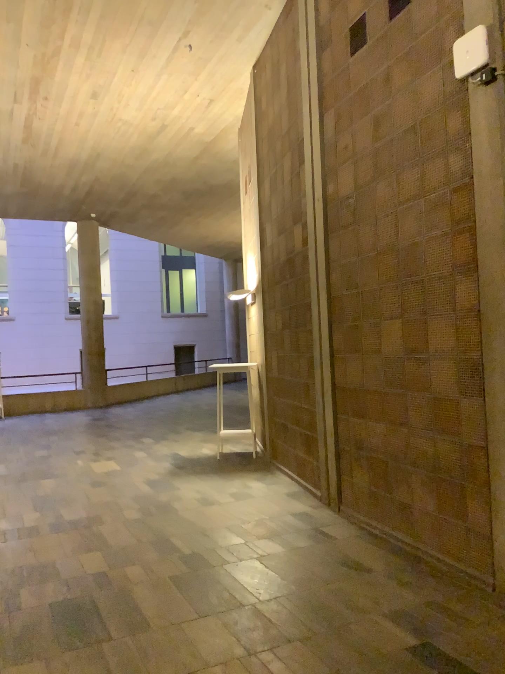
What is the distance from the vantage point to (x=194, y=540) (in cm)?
409

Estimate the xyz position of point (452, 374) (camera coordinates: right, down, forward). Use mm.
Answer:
(1216, 267, 3387)

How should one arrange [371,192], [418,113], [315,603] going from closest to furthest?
[315,603] → [418,113] → [371,192]

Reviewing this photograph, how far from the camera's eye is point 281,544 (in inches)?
155

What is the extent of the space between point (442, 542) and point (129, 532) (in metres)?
2.29

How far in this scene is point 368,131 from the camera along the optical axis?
4.14 m

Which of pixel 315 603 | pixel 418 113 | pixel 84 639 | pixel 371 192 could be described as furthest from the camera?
pixel 371 192

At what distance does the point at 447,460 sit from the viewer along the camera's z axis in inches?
136

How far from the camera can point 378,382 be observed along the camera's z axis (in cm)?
412

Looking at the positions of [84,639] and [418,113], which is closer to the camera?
[84,639]

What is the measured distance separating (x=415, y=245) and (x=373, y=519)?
204 cm

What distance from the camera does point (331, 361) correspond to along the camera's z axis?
15.6 feet

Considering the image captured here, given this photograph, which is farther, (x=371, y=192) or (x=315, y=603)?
(x=371, y=192)

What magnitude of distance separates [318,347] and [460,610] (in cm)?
248

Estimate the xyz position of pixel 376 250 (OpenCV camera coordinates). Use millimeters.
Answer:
(914, -582, 4102)

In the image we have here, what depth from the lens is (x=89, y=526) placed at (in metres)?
4.46

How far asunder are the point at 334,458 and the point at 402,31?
3.26 meters

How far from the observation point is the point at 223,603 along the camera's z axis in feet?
10.2

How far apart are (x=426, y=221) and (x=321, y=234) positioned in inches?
57.1

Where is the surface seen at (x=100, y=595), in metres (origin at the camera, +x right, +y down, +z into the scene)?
(-0.88, 1.53, 3.24)

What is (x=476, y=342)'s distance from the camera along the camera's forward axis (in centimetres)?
322

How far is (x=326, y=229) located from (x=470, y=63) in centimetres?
201

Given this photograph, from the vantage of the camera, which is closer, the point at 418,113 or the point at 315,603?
the point at 315,603
